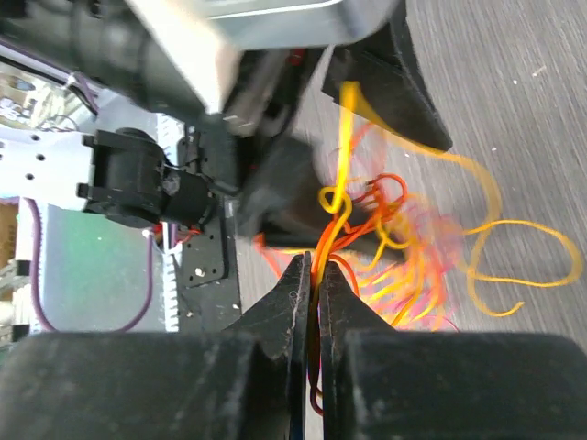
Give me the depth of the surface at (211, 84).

12.2 centimeters

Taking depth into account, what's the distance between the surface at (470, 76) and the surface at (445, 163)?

7.7 centimeters

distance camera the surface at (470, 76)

32.3 centimeters

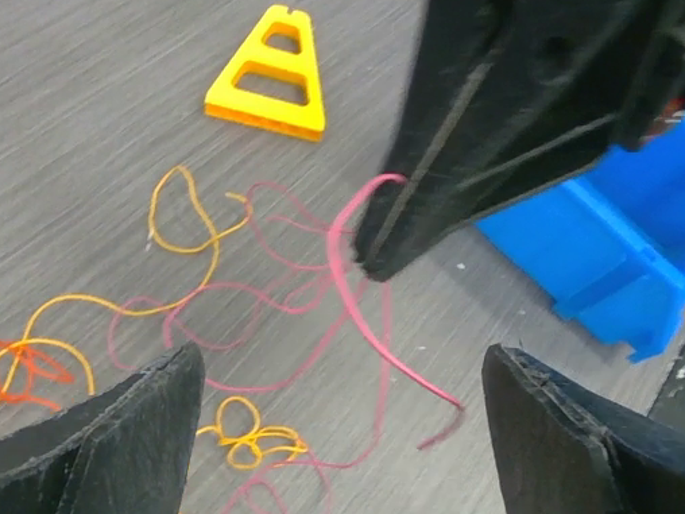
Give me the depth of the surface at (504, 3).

12.8 centimeters

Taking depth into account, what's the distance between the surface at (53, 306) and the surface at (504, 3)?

35.7 centimeters

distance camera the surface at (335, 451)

38.9 centimeters

